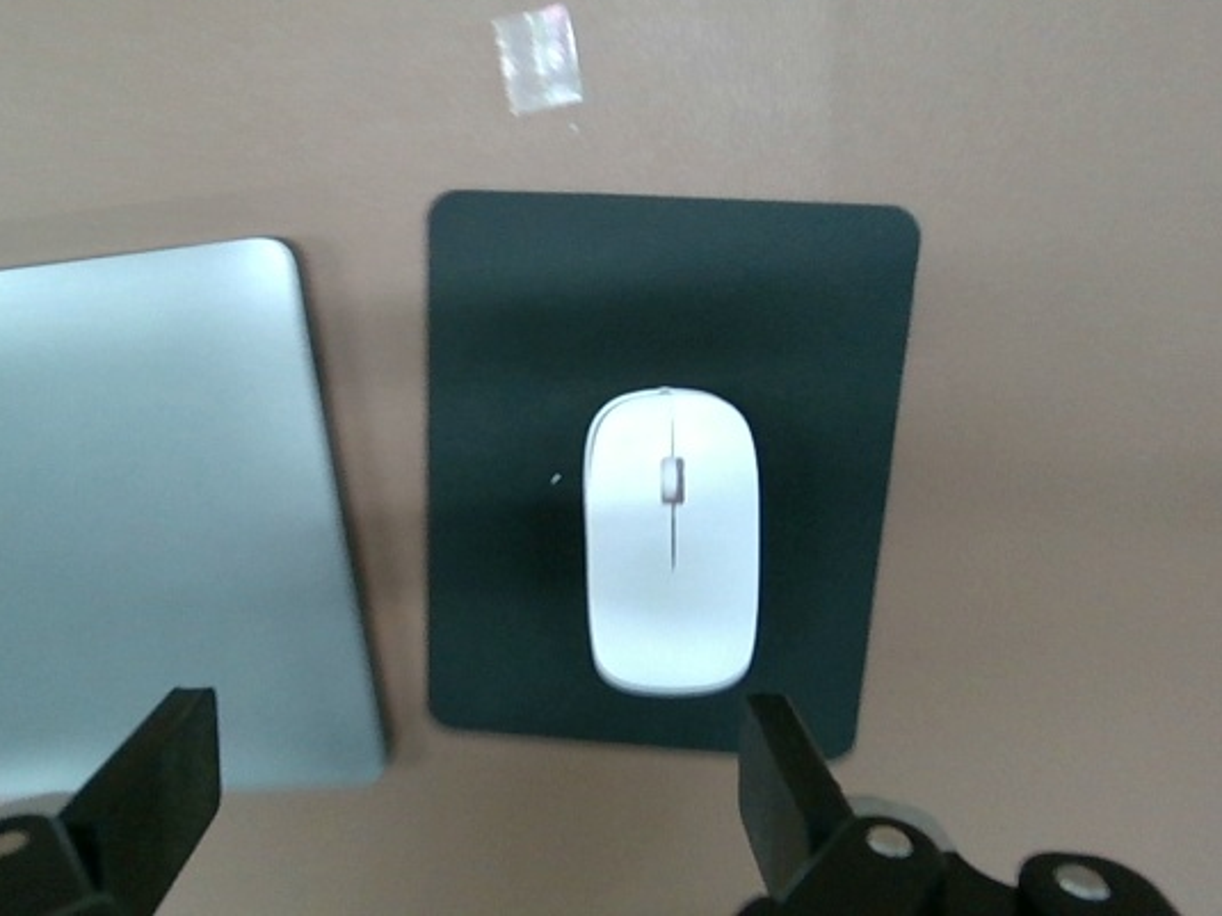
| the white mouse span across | 5.7 cm |
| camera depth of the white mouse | 29.3 cm |
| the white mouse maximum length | 11.1 cm |
